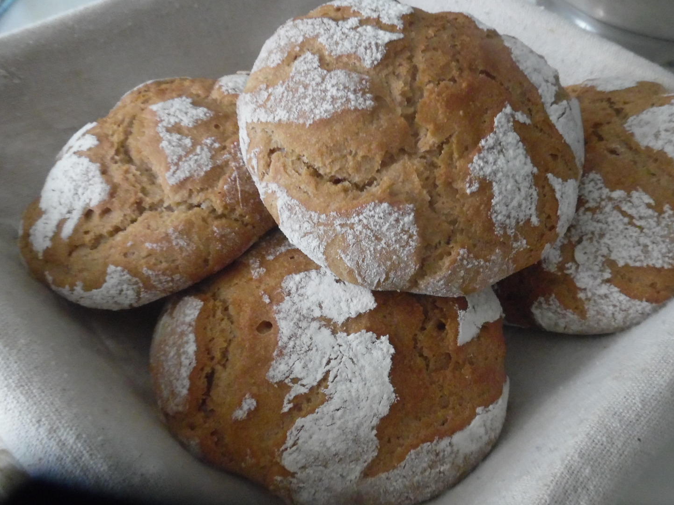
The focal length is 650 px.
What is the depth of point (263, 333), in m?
0.194
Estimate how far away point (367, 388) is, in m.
0.185
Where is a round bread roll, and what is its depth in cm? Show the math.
Position in the image: (332, 381)
Endpoints: (151, 351), (504, 411)
Apparent size = √((504 − 151)² + (411 − 351)²) = 358 px
Actual size ≈ 10.5 cm
Distance = focal length × actual size ÷ apparent size = 650 × 10.5 ÷ 358 = 19.1 cm
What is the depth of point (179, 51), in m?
0.275
